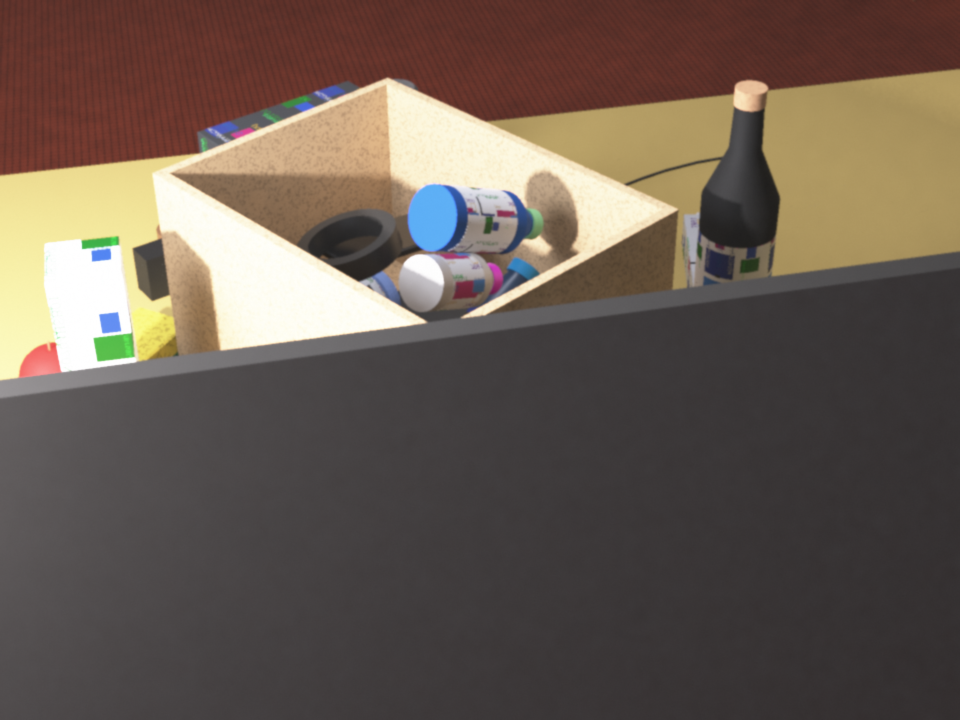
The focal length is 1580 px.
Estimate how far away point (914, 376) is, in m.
1.12
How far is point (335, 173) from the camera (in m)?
1.67
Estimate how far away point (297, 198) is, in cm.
164.4
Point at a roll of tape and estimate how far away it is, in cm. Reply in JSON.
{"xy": [353, 229], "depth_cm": 156.7}
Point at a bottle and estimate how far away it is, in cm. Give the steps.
Location: (448, 281)
Edge pixels: (448, 254), (452, 308)
Size in the image = √((452 - 448)² + (308 - 254)²) = 54 px
True size ≈ 5.0 cm
Distance from the camera = focal length · true size / size in the image = 1580 · 5.0 / 54 = 146.3 cm
